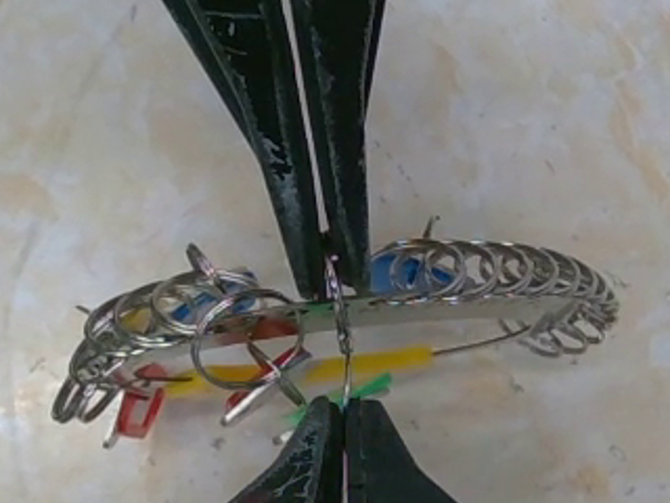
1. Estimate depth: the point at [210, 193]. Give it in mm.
~281 millimeters
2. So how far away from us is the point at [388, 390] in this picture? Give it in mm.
~271 millimeters
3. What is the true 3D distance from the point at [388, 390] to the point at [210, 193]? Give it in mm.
~89 millimeters
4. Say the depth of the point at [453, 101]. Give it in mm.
~297 millimeters
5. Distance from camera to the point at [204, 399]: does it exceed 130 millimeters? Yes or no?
yes
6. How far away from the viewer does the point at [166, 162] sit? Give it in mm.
~282 millimeters
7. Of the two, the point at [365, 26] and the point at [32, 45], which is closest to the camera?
the point at [365, 26]
